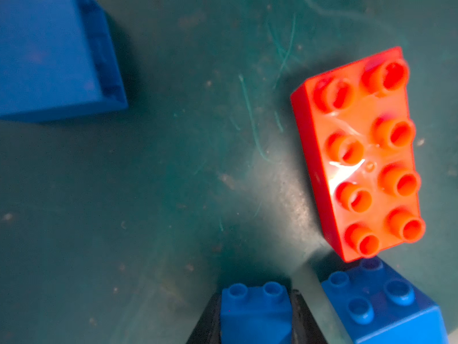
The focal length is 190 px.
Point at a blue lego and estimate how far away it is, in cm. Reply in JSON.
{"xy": [52, 73], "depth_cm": 5.8}
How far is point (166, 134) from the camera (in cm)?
8.0
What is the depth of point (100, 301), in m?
0.097
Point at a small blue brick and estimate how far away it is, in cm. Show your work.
Position in the image: (256, 308)
Edges: (220, 312), (292, 312)
Size in the image = 292 - 220 = 72 px
Actual size ~ 2.9 cm
Depth = focal length * actual size / size in the image = 190 * 2.9 / 72 = 7.7 cm
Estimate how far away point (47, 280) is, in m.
0.092
